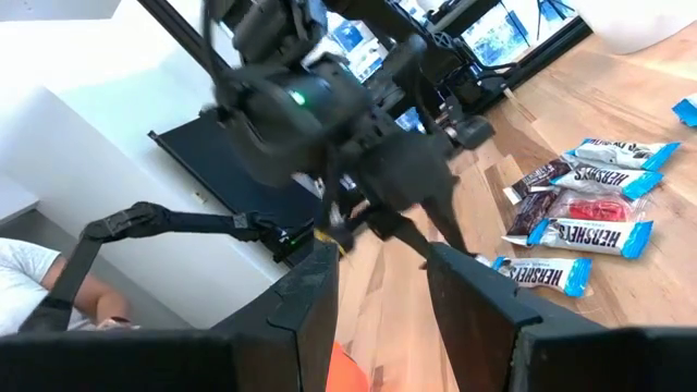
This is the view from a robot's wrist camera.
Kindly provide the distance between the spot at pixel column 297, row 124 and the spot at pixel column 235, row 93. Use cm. 4.5 centimetres
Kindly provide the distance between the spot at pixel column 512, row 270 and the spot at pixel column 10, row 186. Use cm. 207.9 centimetres
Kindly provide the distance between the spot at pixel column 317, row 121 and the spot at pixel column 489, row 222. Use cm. 27.4 centimetres
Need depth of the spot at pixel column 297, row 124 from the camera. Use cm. 21.5 centimetres
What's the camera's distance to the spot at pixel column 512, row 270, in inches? 12.7 inches
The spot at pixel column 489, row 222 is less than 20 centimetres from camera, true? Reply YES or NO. NO
